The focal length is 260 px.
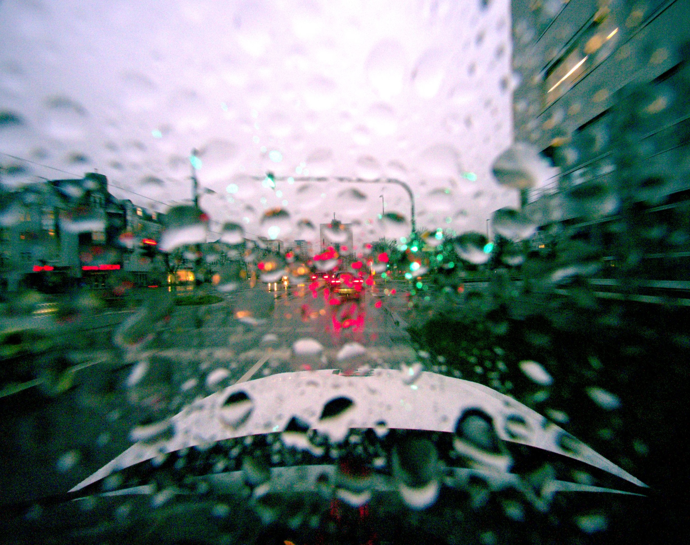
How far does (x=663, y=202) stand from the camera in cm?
850

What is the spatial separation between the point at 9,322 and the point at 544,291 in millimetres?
17148

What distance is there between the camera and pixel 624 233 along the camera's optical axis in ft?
28.8

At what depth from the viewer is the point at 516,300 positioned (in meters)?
10.1

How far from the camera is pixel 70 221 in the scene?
135 feet

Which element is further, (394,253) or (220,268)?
(220,268)

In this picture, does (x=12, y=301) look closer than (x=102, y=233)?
Yes

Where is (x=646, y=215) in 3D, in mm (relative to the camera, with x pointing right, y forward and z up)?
(9651, 8409, 1791)

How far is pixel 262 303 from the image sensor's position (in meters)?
45.3

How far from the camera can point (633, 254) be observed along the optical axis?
27.9ft

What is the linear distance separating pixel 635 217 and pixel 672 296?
8.68 ft

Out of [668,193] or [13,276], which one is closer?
[13,276]

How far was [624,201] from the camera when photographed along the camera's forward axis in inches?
344

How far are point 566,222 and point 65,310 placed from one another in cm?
1635

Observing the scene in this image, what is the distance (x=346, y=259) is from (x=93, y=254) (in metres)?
52.8

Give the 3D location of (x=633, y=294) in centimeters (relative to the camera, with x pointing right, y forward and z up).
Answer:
(943, 856, -76)

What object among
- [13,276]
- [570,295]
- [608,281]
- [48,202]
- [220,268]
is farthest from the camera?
[220,268]

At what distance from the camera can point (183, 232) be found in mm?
66318

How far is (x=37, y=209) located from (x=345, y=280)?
5829cm

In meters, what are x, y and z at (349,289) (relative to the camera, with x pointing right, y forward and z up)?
(-0.03, 12.83, -0.92)

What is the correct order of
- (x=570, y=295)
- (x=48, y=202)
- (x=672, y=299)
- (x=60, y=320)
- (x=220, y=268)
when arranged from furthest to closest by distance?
(x=220, y=268), (x=48, y=202), (x=570, y=295), (x=672, y=299), (x=60, y=320)

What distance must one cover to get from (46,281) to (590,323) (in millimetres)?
10246

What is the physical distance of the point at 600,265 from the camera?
10.1 m
